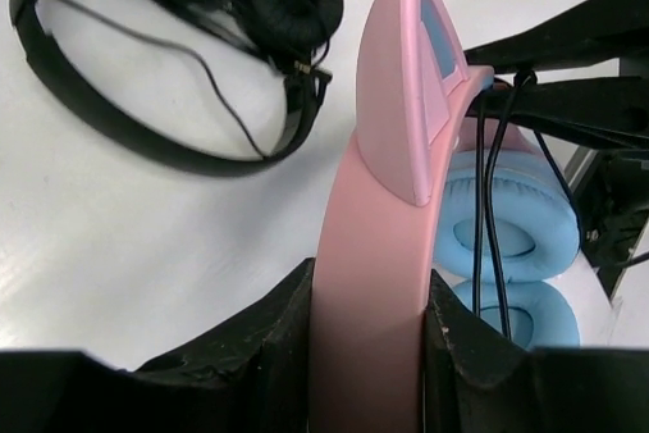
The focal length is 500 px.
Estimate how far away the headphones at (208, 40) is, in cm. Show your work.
True span ≈ 16.5 cm
Opposite edges: (21, 40), (328, 40)
Span in pixels = 328 - 21 = 307 px
Depth = focal length * true span / span in pixels = 500 * 16.5 / 307 = 26.9 cm
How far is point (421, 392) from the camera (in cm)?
10.3
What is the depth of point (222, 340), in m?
0.09
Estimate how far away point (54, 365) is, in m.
0.04
